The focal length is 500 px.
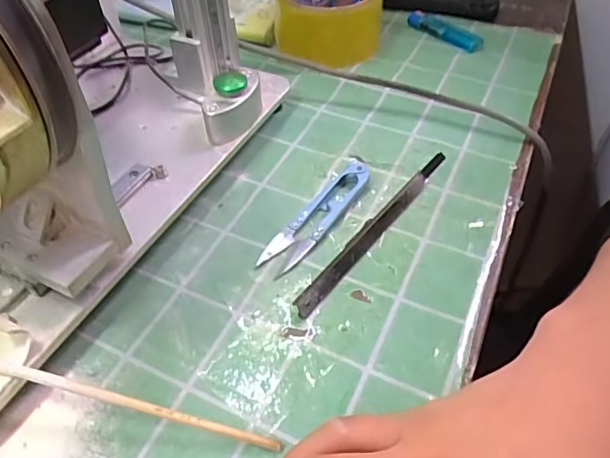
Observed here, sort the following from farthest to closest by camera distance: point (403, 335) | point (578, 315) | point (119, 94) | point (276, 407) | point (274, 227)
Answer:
point (119, 94), point (274, 227), point (403, 335), point (276, 407), point (578, 315)

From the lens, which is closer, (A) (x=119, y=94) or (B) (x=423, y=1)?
(A) (x=119, y=94)

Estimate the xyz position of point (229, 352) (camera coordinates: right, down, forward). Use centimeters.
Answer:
(-4.0, 6.5, 26.2)

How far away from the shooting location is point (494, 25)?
0.493 m

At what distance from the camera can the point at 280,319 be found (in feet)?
0.898

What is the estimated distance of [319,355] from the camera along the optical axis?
0.258 m

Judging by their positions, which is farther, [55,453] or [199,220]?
[199,220]

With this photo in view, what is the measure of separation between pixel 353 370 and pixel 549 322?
9.4 cm

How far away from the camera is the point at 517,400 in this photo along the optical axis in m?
0.192

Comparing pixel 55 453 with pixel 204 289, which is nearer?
pixel 55 453

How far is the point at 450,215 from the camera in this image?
0.326 meters

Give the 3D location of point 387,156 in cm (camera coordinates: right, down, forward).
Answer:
(5.9, -5.2, 36.2)

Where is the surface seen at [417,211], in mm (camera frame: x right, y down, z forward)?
(74, -12, 330)

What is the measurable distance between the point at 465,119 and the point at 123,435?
318mm

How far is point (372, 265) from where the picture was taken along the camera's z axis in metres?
0.297

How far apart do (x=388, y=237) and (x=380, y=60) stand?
20.6cm

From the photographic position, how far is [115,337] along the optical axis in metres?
0.269

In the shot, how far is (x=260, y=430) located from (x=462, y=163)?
0.231 m

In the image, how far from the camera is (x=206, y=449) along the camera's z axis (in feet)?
0.748

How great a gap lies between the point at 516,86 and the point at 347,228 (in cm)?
21.7

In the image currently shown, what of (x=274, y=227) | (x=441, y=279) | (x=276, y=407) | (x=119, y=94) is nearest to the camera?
(x=276, y=407)

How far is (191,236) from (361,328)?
122mm

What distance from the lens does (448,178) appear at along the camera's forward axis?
347 millimetres
